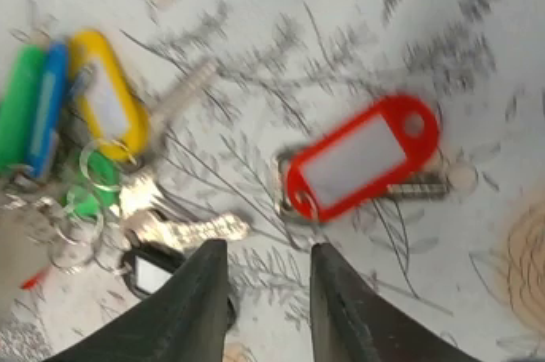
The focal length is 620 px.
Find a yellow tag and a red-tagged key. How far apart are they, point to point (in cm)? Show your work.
Yellow tag: at (115, 116), depth ~ 21.4 cm
Red-tagged key: at (390, 138), depth ~ 17.3 cm
Gap across the image ~ 8.7 cm
Depth gap = 21.4 - 17.3 = 4.1 cm
Total distance = sqrt(gap across the image**2 + depth gap**2) = sqrt(8.7**2 + 4.1**2) = 9.6 cm
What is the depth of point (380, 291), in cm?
18.1
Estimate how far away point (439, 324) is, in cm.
17.4
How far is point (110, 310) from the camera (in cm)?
23.6
